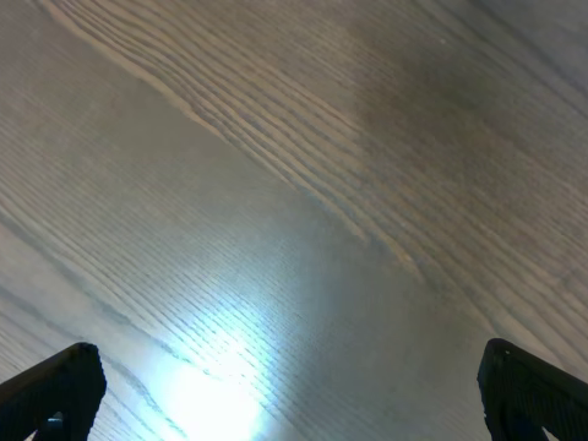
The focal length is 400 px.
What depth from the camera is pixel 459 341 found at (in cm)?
35.5

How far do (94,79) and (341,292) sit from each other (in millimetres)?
309

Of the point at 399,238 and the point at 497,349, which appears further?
the point at 399,238

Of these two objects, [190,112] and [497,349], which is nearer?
[497,349]

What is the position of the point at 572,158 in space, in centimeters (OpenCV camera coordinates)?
(24.1, -5.3, 34.9)

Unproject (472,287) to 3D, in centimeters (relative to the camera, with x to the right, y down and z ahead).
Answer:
(15.7, 5.9, 35.4)

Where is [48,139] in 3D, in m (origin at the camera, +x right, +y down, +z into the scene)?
(-0.240, -0.080, 0.378)

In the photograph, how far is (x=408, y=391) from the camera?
0.358 metres

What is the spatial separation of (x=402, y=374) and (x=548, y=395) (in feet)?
1.029

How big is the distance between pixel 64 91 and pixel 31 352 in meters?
0.258

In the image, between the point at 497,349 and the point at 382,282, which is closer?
the point at 497,349

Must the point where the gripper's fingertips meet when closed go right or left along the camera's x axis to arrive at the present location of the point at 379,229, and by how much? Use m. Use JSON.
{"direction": "right", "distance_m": 0.080}

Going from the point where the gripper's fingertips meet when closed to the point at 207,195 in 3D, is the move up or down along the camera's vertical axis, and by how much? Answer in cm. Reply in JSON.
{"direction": "up", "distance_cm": 5.7}

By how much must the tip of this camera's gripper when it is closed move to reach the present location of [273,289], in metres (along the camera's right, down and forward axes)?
(-0.015, 0.030, 0.270)

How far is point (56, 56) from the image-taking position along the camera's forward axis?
378mm

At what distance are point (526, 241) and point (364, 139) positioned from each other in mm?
167

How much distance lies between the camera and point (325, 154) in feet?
1.187

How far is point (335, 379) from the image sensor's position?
1.188ft

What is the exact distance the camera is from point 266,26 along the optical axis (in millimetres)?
365

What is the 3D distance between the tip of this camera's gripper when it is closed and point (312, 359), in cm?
28.5

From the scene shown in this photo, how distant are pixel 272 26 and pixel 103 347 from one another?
343 millimetres

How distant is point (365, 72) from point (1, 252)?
391 millimetres

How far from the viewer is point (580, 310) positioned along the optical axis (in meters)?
0.349

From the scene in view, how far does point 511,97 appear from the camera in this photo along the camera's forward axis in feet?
1.154

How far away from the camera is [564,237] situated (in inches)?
13.75
